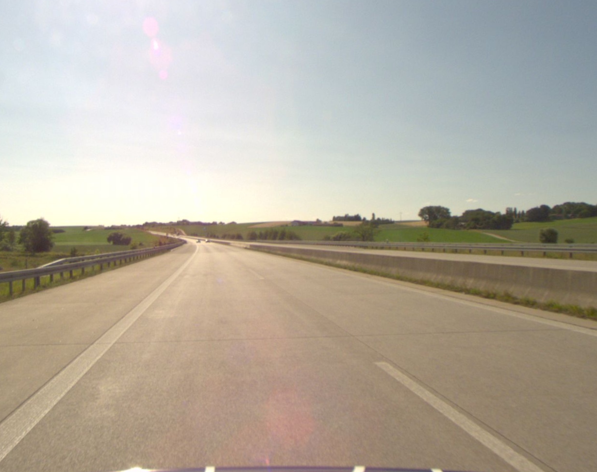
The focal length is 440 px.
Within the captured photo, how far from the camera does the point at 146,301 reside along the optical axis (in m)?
11.7

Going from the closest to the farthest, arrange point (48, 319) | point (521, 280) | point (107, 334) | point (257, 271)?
point (107, 334) → point (48, 319) → point (521, 280) → point (257, 271)

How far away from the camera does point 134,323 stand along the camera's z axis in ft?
28.1

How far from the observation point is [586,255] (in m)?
31.0

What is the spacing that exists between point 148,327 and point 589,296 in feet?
26.5

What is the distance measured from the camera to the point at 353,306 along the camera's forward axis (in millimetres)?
11021

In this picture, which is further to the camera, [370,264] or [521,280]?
[370,264]

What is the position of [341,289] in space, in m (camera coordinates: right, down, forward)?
(1.18, 1.67, 14.31)

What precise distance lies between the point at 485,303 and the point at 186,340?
7.34 metres

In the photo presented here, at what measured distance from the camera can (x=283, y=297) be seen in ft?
40.9

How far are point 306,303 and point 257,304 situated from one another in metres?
1.25

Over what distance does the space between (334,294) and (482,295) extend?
11.7ft

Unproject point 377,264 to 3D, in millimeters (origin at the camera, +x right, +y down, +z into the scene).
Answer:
(2967, 1174, 19086)

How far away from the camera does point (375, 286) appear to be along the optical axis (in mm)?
14942

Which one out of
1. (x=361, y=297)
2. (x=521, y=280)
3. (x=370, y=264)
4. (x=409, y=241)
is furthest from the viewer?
(x=409, y=241)

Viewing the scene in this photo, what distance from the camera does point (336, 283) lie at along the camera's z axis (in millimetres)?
15993

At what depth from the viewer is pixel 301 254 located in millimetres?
33861

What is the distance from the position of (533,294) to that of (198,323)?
23.0 feet

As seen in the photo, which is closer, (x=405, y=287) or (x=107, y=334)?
(x=107, y=334)

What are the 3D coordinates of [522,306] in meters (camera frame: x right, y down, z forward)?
(4.49, 1.49, 10.37)

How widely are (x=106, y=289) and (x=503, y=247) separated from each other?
29119 mm

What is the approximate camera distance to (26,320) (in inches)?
348

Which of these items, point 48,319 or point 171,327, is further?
point 48,319
